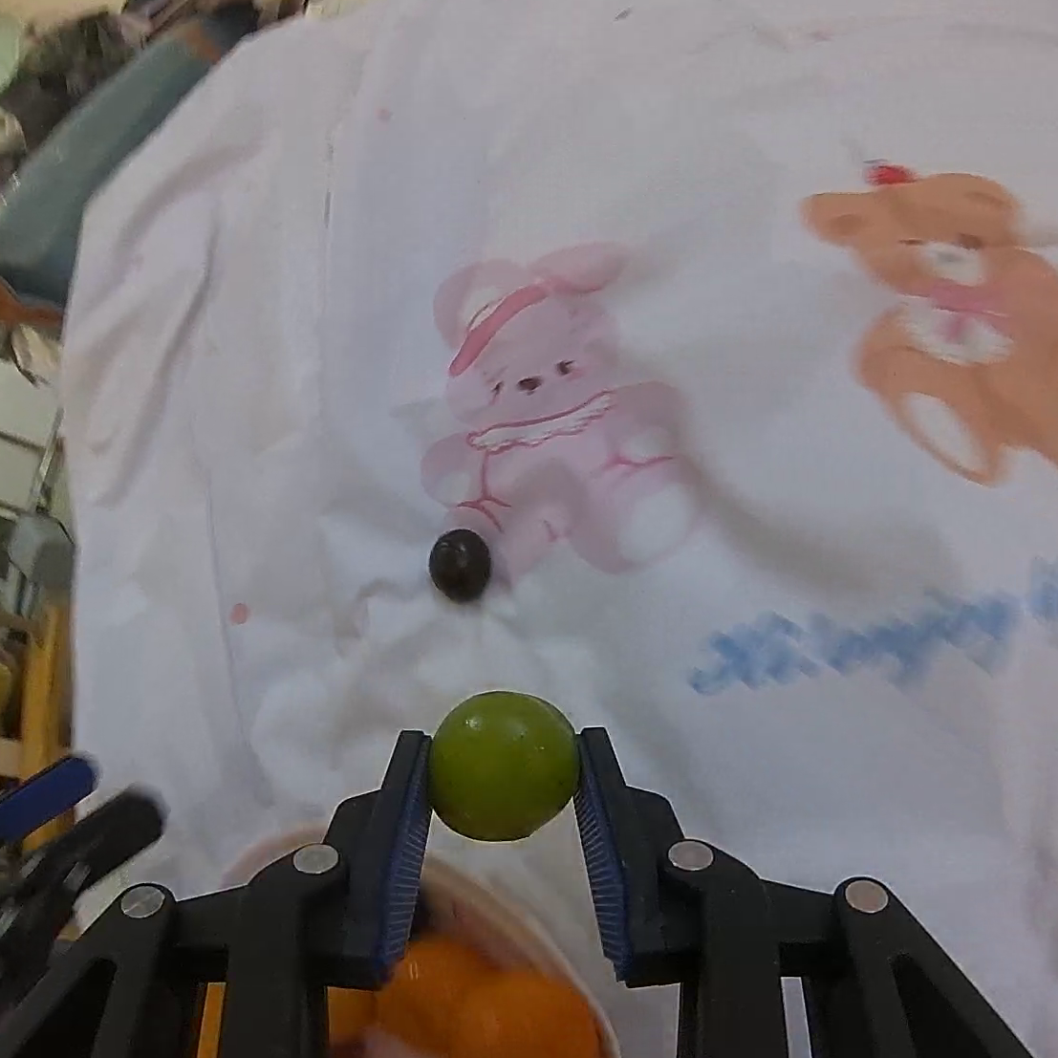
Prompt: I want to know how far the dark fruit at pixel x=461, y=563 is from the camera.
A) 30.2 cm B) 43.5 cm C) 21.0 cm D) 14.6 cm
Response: C) 21.0 cm

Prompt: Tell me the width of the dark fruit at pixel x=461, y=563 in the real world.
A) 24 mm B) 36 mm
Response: A) 24 mm

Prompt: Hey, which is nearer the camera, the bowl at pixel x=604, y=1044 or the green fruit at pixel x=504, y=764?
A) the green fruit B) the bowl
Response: A) the green fruit

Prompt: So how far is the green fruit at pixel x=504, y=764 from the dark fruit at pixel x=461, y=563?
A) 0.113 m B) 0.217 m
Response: A) 0.113 m

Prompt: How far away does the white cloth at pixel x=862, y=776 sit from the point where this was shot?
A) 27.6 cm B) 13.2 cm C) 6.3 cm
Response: B) 13.2 cm

